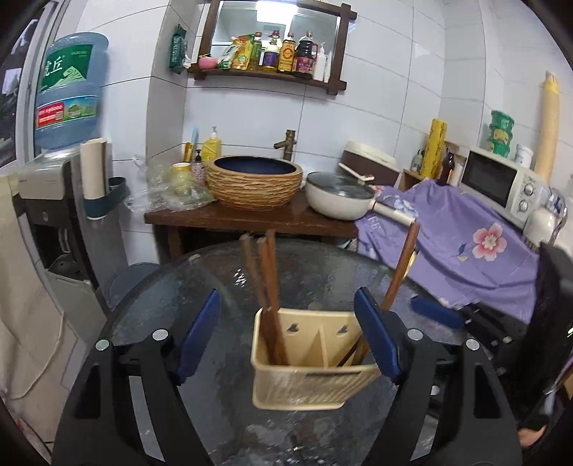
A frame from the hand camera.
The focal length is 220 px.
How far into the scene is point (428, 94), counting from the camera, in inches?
About 38.0 inches

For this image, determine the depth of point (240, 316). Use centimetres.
About 38.6 centimetres

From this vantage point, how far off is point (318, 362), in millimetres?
About 215 millimetres

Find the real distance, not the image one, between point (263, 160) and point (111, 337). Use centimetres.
About 91.1 centimetres

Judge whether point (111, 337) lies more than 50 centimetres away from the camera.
No

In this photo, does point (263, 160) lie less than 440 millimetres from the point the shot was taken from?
No

